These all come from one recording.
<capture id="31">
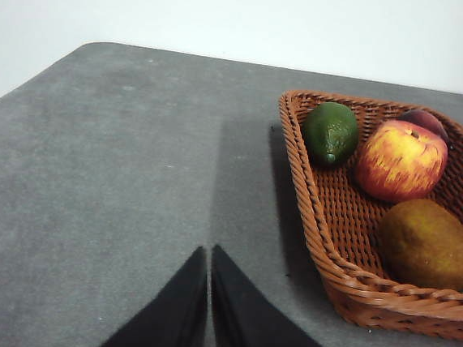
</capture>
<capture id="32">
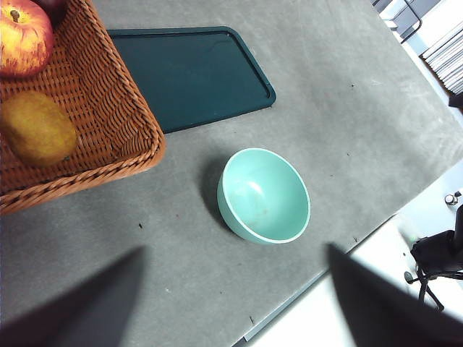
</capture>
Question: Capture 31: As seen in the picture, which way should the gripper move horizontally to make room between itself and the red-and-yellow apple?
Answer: Left

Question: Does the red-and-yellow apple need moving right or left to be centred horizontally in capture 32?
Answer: Right

